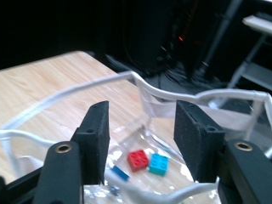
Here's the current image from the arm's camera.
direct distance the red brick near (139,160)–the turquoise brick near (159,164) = 38 mm.
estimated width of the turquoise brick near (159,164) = 33 mm.
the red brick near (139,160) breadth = 36 mm.
